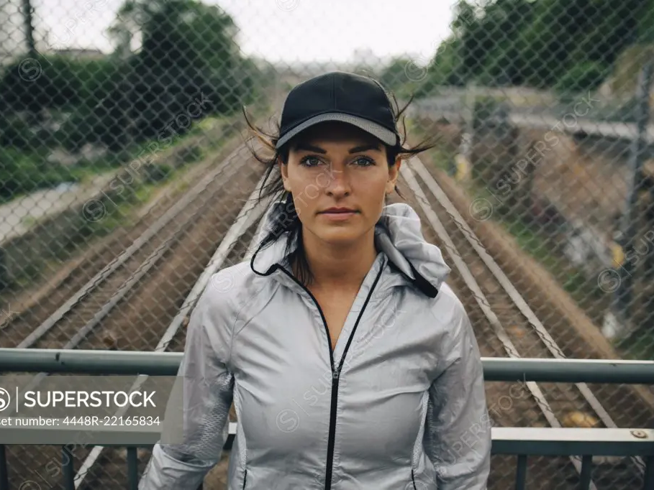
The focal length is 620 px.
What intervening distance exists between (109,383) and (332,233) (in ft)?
7.90

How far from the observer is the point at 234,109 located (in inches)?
163

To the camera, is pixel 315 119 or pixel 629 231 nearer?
pixel 315 119

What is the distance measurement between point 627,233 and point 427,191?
21.0 feet

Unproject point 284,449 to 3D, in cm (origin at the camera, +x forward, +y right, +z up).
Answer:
(164, -11, -55)

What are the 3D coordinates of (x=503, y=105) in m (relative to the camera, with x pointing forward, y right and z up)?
(6.59, 1.91, 1.51)

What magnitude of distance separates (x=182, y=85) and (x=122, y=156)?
33.6 inches

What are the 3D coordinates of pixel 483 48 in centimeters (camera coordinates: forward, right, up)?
(380, 97, 122)

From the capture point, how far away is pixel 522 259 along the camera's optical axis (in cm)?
888

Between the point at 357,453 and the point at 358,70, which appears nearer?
the point at 357,453

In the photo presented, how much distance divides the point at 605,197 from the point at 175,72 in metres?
8.26

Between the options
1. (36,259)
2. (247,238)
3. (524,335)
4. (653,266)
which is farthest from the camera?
(247,238)

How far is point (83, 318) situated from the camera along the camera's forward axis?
5262mm

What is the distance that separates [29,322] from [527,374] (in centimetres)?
441

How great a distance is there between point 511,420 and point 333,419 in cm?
374

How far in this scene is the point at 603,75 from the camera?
4730 mm

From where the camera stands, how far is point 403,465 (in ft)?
5.56

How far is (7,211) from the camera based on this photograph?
455 cm

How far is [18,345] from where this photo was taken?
495cm

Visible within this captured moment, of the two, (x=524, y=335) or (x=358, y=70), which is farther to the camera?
(x=524, y=335)

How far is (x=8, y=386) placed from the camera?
3.43 meters

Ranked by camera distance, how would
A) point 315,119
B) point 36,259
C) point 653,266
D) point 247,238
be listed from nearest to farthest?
1. point 315,119
2. point 653,266
3. point 36,259
4. point 247,238

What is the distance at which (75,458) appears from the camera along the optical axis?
4.39 meters
